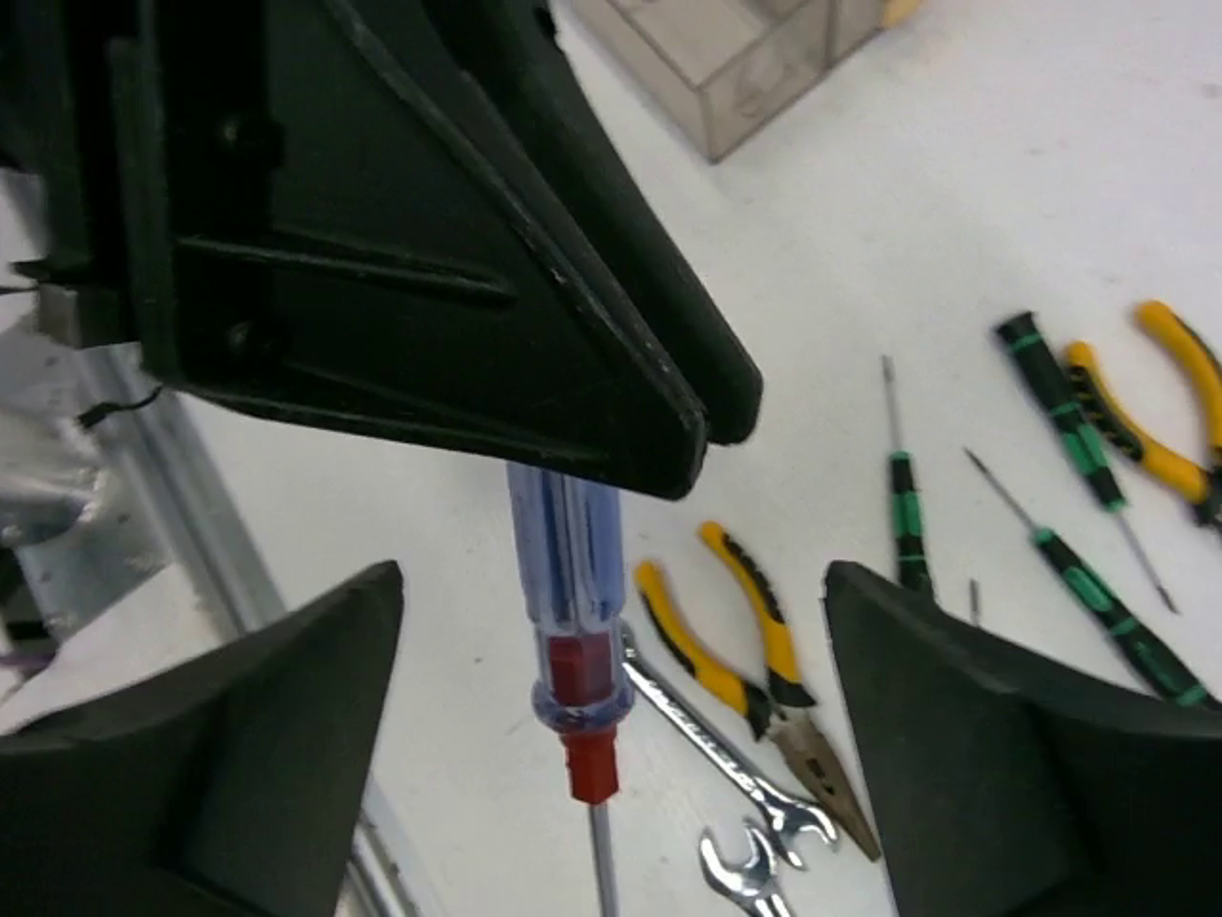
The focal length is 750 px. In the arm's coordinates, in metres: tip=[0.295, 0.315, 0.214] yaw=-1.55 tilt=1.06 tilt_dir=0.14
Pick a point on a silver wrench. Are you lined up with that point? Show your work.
Silver wrench: at (749, 883)
Spot straight below the gripper: (610, 581)
Gap right in the picture ≈ 0.011 m
Gap up in the picture ≈ -0.124 m
Picture right, in the arm's axes = (cos(yaw), sin(yaw)) = (cos(-1.55), sin(-1.55)) = (0.021, -1.000)
Picture up, in the arm's axes = (-sin(yaw), cos(yaw)) = (1.000, 0.021)
Move = gap right × picture right + gap up × picture up = 0.011 × (0.021, -1.000) + (-0.124) × (1.000, 0.021) = (-0.124, -0.014) m
Goal = tip + move = (0.295, 0.315) + (-0.124, -0.014) = (0.171, 0.301) m
Distance to move = √((-0.124)² + (-0.014)²) = 0.125 m
Lined up (within 0.02 m)? 0.125 ≥ 0.02, so no
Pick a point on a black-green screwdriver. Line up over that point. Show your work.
Black-green screwdriver: at (1148, 654)
Spot straight below the gripper: (610, 581)
Gap right in the picture ≈ 0.182 m
Gap up in the picture ≈ -0.024 m
Picture right, in the arm's axes = (cos(yaw), sin(yaw)) = (cos(-1.55), sin(-1.55)) = (0.021, -1.000)
Picture up, in the arm's axes = (-sin(yaw), cos(yaw)) = (1.000, 0.021)
Move = gap right × picture right + gap up × picture up = 0.182 × (0.021, -1.000) + (-0.024) × (1.000, 0.021) = (-0.020, -0.183) m
Goal = tip + move = (0.295, 0.315) + (-0.020, -0.183) = (0.275, 0.132) m
Distance to move = √((-0.020)² + (-0.183)²) = 0.184 m
Lined up before moving (within 0.02 m)? 0.184 ≥ 0.02, so no
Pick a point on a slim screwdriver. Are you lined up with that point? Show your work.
Slim screwdriver: at (1020, 335)
Spot straight below the gripper: (610, 581)
Gap right in the picture ≈ 0.146 m
Gap up in the picture ≈ 0.118 m
Picture right, in the arm's axes = (cos(yaw), sin(yaw)) = (cos(-1.55), sin(-1.55)) = (0.021, -1.000)
Picture up, in the arm's axes = (-sin(yaw), cos(yaw)) = (1.000, 0.021)
Move = gap right × picture right + gap up × picture up = 0.146 × (0.021, -1.000) + 0.118 × (1.000, 0.021) = (0.121, -0.144) m
Goal = tip + move = (0.295, 0.315) + (0.121, -0.144) = (0.416, 0.171) m
Distance to move = √(0.121² + (-0.144)²) = 0.188 m
Lined up (within 0.02 m)? 0.188 ≥ 0.02, so no
